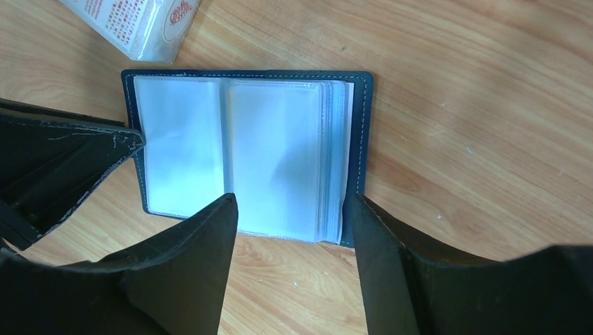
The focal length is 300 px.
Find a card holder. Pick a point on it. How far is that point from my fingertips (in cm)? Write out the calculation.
Where the fingertips would meet: pixel (281, 202), depth ≈ 14.9 cm
Card holder: pixel (260, 95), depth ≈ 16.5 cm
Ahead = object depth − fingertip depth = 16.5 − 14.9 = 1.6 cm
Right of the fingertips ≈ -1.2 cm
Down from the fingertips ≈ -5.6 cm
Total distance = √(ahead² + right² + down²) = √(1.6² + (-1.2)² + (-5.6)²) = 5.9 cm
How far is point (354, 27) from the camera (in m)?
0.152
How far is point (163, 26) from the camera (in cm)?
15.8
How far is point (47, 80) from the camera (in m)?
0.222
